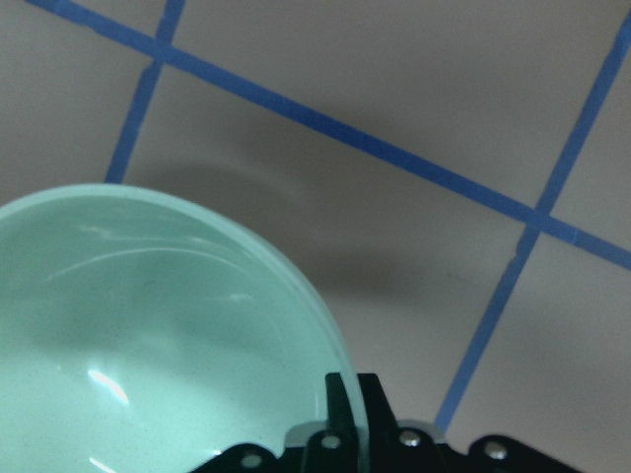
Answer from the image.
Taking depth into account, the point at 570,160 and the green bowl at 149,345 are 23.6 centimetres apart.
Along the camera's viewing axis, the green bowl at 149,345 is 18.1 centimetres out.
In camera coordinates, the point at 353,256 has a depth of 26.3 centimetres.
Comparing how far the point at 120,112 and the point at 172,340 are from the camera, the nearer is the point at 172,340.
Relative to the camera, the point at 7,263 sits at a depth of 17.0 centimetres.
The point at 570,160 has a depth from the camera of 25.8 centimetres.
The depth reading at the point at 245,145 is 25.6 centimetres.
